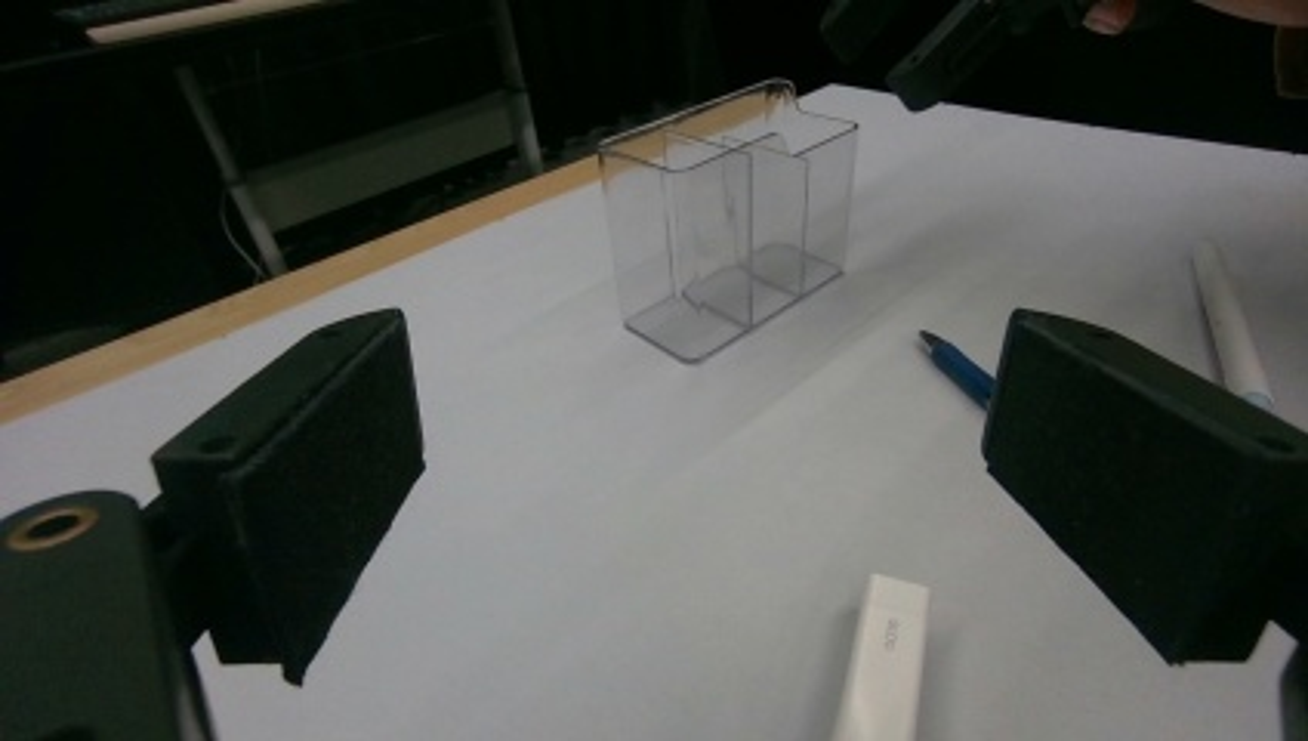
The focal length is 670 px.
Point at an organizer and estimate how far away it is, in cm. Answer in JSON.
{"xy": [729, 177], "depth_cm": 29.5}
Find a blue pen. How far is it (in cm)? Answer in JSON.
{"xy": [951, 362], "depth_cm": 30.6}
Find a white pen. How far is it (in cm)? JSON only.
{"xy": [1232, 341], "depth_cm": 29.2}
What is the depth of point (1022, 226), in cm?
41.4
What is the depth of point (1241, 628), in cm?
6.7
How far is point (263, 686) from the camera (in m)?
0.226
